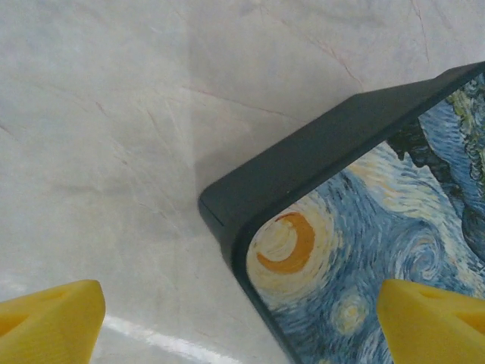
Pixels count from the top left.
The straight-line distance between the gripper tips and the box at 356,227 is 4.4 cm.
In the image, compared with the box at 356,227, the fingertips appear lower.
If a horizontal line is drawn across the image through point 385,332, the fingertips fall above it.
